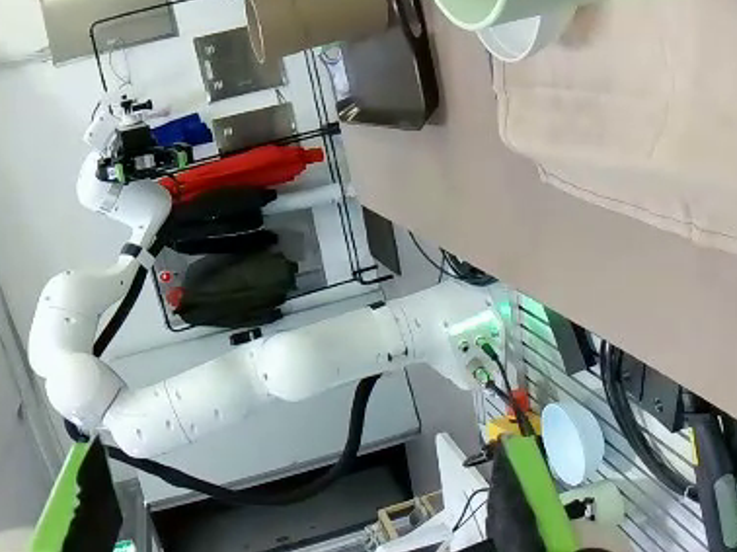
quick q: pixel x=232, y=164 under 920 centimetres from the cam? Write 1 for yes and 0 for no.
1

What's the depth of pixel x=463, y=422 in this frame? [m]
Maybe 3.849 metres.

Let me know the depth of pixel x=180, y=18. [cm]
It's roughly 401.8 centimetres from the lens.

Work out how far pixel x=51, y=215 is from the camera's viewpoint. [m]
It's about 4.062 metres away.

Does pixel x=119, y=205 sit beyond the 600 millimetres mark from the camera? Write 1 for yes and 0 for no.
1

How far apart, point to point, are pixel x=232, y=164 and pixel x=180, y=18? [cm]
Approximately 98.0 centimetres.

